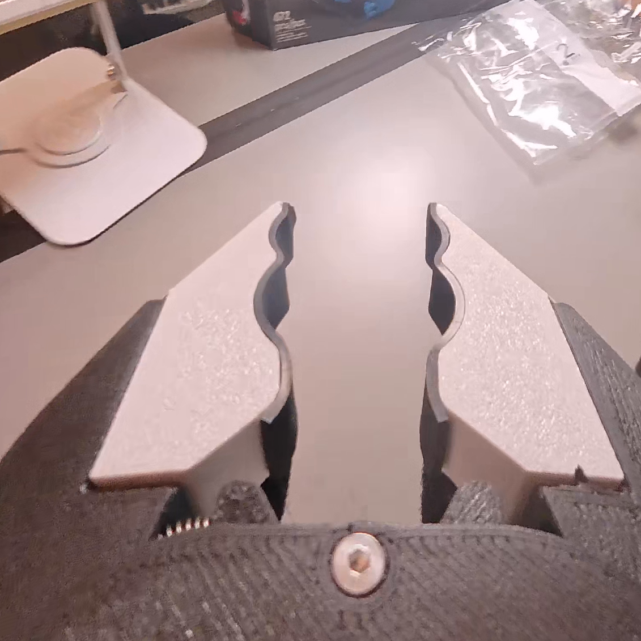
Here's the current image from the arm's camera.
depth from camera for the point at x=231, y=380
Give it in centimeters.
8 centimeters

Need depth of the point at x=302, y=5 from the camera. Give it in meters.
0.45 meters

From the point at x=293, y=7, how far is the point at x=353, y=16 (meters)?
0.08 meters

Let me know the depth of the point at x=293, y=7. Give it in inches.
18 inches

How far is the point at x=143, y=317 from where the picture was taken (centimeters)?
9 centimeters

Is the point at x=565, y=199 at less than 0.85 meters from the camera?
yes

